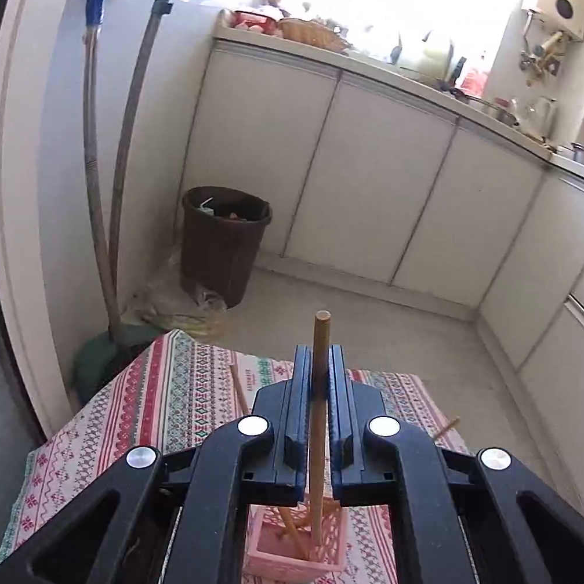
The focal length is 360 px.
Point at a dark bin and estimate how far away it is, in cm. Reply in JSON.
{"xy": [220, 245], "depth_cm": 90.0}
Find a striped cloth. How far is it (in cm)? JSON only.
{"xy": [174, 394], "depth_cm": 42.3}
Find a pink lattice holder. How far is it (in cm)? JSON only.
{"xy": [268, 564], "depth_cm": 21.5}
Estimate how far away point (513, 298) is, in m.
1.155
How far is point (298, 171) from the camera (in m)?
1.097
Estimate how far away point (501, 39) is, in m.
1.308
